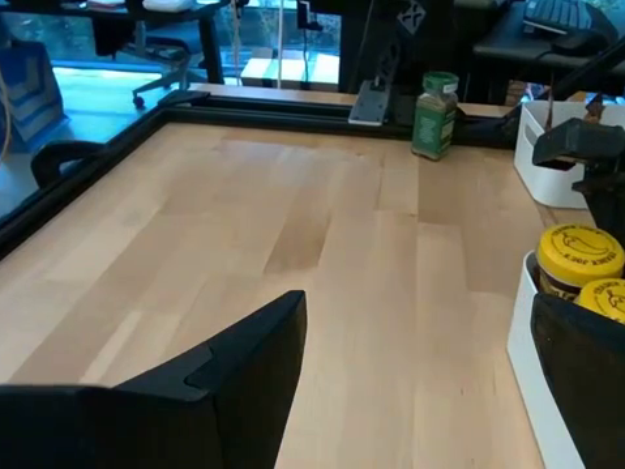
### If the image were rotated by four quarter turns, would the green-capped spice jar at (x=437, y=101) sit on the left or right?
Right.

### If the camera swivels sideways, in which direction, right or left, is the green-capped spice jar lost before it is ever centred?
Left.

